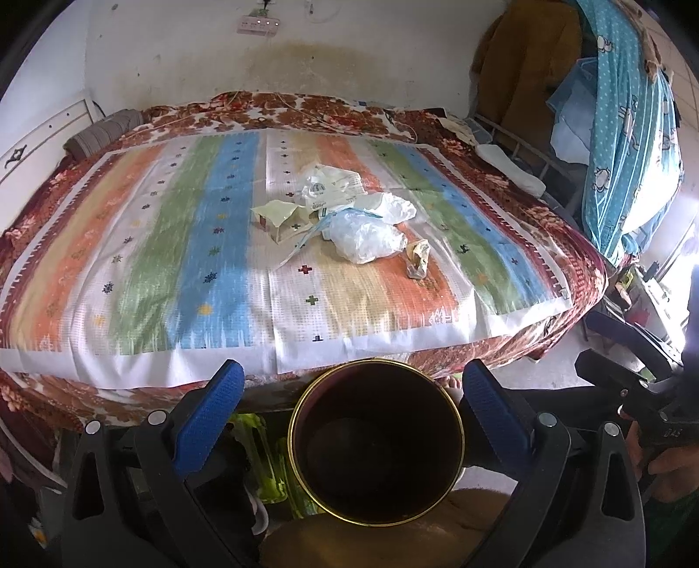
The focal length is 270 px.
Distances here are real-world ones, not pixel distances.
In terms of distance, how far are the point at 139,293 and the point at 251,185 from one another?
1.145 feet

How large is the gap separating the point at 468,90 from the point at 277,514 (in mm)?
2036

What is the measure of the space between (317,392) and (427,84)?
149.8 centimetres

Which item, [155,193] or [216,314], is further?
[155,193]

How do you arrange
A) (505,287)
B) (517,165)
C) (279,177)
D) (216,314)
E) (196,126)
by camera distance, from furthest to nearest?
1. (517,165)
2. (196,126)
3. (279,177)
4. (505,287)
5. (216,314)

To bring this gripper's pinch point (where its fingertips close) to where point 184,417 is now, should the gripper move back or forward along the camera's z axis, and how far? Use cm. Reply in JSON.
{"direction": "back", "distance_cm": 6.3}

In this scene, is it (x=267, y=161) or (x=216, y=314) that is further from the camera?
(x=267, y=161)

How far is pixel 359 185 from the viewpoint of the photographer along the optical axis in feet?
1.48

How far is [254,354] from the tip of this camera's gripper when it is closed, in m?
0.22

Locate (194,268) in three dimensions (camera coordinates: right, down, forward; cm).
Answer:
(-24.1, -3.0, 35.6)

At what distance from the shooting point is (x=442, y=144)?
3.525 feet

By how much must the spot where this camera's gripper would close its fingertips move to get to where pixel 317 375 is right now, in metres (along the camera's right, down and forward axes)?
(-0.051, 0.087, 0.234)

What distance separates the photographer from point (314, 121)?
95.8cm

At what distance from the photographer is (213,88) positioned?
87.6cm

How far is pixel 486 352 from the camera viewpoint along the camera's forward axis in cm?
48.0

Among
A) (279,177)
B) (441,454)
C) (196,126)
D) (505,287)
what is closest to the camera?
(441,454)

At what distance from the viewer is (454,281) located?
45.1 cm

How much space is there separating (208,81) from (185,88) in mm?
121

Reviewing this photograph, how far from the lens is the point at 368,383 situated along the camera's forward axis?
0.42 metres

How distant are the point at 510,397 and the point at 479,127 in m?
1.54

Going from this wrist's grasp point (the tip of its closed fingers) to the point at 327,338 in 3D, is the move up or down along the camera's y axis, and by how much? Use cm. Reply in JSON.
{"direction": "down", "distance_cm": 2.9}

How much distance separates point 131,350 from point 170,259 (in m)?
0.16

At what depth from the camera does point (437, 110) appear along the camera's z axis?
118.8cm

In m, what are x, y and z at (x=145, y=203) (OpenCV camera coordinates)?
(-0.461, -0.190, 0.440)

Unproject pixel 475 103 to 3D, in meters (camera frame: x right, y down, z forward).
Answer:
(0.694, -1.056, 1.146)

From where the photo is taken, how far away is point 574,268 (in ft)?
1.86

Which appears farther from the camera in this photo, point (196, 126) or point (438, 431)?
point (196, 126)
